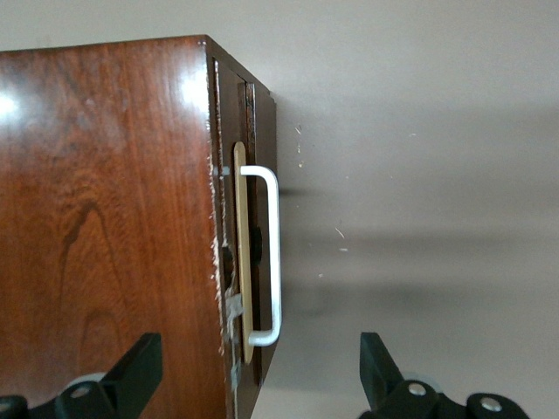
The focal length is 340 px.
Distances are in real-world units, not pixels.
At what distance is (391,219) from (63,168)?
13.98 inches

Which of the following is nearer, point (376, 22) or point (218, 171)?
point (218, 171)

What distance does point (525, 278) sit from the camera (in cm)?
41.7

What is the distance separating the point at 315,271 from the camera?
1.501 ft

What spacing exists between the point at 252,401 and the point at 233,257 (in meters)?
0.16

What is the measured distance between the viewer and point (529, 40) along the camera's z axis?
373 millimetres

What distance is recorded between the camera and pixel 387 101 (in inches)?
16.05

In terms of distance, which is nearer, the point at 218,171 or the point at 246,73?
the point at 218,171

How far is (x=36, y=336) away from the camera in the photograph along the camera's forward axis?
0.29m

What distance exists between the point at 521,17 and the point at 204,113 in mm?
376

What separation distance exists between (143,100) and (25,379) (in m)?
0.27

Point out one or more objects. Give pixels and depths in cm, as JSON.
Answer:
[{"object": "drawer", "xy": [256, 254], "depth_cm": 33.2}]

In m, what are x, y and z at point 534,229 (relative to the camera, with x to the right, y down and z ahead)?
(0.304, 0.019, 0.405)

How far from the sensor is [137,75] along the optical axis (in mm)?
237

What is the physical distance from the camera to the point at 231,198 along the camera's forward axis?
275mm

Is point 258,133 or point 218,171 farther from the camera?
point 258,133

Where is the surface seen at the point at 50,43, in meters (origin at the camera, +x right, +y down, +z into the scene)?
(-0.321, -0.235, 0.464)

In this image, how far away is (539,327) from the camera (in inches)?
16.68
